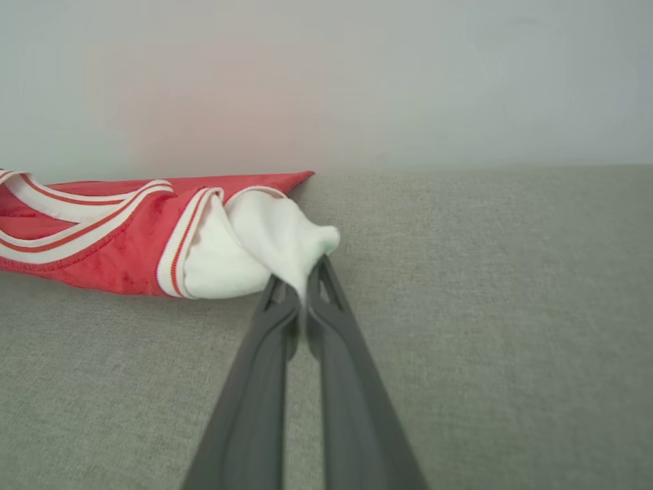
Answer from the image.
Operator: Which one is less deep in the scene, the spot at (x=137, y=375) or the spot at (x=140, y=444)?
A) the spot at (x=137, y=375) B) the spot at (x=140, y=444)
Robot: B
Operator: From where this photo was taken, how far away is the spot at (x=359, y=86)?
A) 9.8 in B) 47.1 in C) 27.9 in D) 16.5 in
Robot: D
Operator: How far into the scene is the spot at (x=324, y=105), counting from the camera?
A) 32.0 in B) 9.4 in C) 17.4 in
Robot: C
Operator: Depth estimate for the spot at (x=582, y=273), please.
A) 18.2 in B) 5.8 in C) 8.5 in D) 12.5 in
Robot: C
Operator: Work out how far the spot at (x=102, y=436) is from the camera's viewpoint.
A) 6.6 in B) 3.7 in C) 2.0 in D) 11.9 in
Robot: A
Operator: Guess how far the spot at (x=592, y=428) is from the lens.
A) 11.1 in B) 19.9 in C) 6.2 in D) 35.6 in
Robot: C
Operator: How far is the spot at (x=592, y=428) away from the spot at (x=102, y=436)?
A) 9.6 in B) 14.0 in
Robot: A
